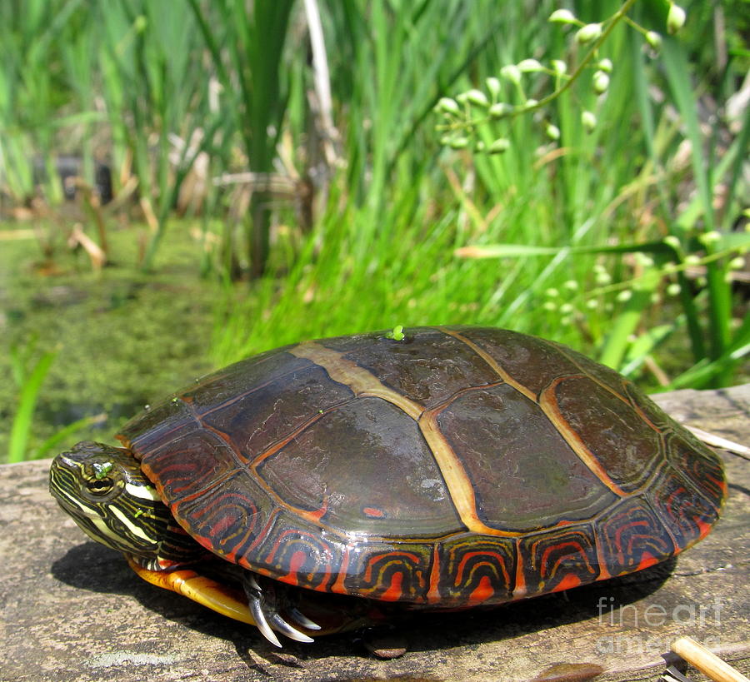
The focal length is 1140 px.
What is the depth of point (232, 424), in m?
0.267
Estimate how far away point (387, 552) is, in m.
0.244
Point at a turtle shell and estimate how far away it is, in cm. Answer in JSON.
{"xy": [427, 468], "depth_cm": 25.4}
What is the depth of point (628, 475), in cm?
26.7
